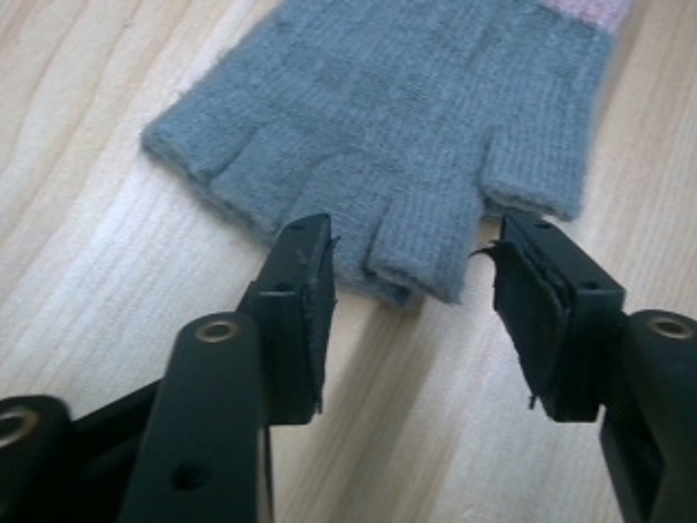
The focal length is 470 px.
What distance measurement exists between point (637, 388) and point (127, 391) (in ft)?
0.379

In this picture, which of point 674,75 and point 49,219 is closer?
point 49,219

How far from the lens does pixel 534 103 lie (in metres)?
0.145

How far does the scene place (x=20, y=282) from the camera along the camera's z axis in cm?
13.2

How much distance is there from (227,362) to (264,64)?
11.2cm

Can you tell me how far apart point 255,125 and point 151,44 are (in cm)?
5.0

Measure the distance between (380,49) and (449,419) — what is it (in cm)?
11.4

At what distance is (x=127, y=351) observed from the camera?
0.419 feet

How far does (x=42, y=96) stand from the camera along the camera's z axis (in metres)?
0.150

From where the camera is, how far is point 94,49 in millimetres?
156

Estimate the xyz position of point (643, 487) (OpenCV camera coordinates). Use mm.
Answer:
(42, 32, 64)

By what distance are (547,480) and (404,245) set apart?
0.074 meters

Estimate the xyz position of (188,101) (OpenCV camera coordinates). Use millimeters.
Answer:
(-48, -48, 145)

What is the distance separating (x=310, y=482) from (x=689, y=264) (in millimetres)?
133

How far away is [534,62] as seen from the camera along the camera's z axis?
0.149m

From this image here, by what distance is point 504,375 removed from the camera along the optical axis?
0.425 feet

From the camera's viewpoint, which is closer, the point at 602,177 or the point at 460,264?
the point at 460,264

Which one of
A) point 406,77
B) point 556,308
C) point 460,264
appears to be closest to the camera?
point 556,308

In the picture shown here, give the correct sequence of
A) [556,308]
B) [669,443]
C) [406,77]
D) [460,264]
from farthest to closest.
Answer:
[406,77], [460,264], [556,308], [669,443]

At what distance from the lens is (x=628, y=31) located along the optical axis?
6.74 inches

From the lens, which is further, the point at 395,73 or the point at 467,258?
the point at 395,73

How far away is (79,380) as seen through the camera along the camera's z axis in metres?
0.125

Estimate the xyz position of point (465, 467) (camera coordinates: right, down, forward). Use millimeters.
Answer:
(31, 54, 122)
